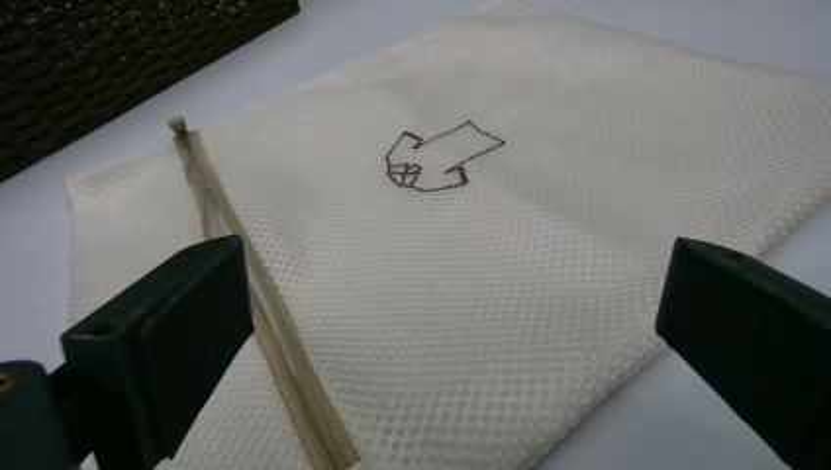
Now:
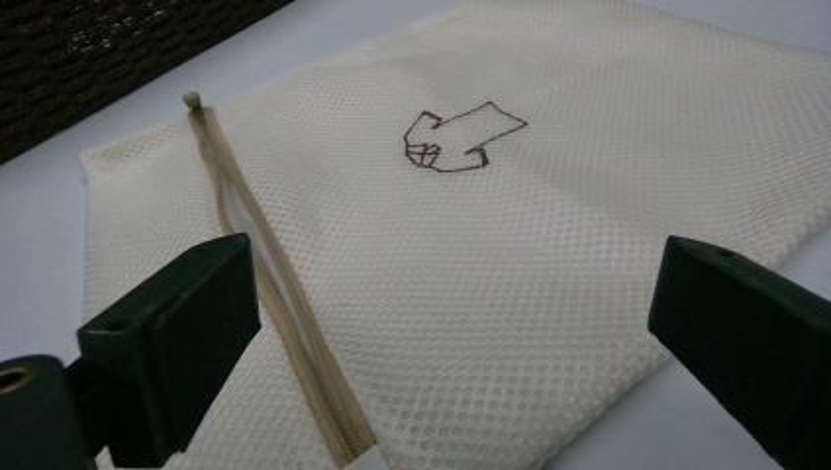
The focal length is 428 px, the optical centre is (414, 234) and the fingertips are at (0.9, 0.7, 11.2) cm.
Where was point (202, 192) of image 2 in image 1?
[187, 216]
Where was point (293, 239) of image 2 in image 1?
[277, 261]
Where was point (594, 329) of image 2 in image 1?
[569, 342]
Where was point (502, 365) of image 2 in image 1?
[481, 379]
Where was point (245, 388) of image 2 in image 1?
[231, 410]
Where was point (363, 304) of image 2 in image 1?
[346, 323]
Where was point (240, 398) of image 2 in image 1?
[225, 420]
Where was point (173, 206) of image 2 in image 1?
[158, 230]
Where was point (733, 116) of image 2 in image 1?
[699, 132]
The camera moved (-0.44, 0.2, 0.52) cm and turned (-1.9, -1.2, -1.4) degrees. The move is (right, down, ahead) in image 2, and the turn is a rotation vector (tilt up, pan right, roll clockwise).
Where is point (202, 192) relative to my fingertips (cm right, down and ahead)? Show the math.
In image 1: (187, 216)
Lens distortion: small
With the camera's turn undone = (187, 216) rotated by (1.9, 1.2, 1.4) degrees = (199, 197)
Shift in y = 197 - 192 = 5 px, too small to triangulate
Depth by eye: about 23.1 cm
Right of the camera = (x - centre x) * depth / focal length = (202 - 414) * 23.1 / 428 = -11.4 cm
Down from the camera = (y - centre y) * depth / focal length = (192 - 234) * 23.1 / 428 = -2.3 cm
Offset = (right, down, depth) - fingertips = (-11.4, -2.3, 23.1) - (0.9, 0.7, 11.2) = (-12.3, -3.0, 11.9) cm
Between the fingers? no
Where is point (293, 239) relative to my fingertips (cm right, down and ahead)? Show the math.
In image 1: (277, 261)
Lens distortion: small
With the camera's turn undone = (277, 261) rotated by (1.9, 1.2, 1.4) degrees = (287, 243)
Shift in x = 287 - 293 = -6 px, too small to triangulate
Depth by eye: about 19.8 cm
Right of the camera = (x - centre x) * depth / focal length = (293 - 414) * 19.8 / 428 = -5.6 cm
Down from the camera = (y - centre y) * depth / focal length = (239 - 234) * 19.8 / 428 = 0.2 cm
Offset = (right, down, depth) - fingertips = (-5.6, 0.2, 19.8) - (0.9, 0.7, 11.2) = (-6.5, -0.5, 8.6) cm
Between the fingers? no
